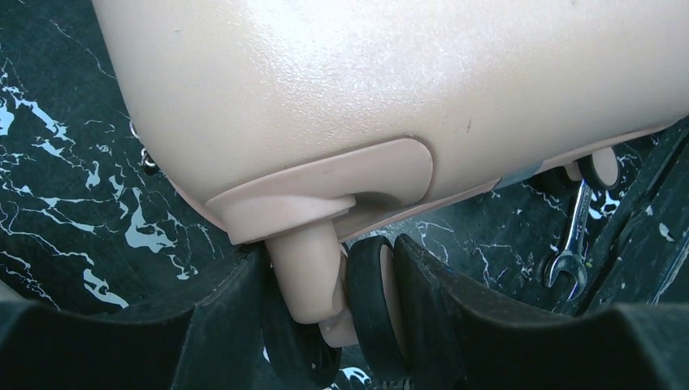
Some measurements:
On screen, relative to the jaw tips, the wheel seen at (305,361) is lower.
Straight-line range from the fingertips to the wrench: 34 cm.
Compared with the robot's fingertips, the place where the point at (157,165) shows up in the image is higher.
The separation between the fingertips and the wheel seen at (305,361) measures 5 cm.
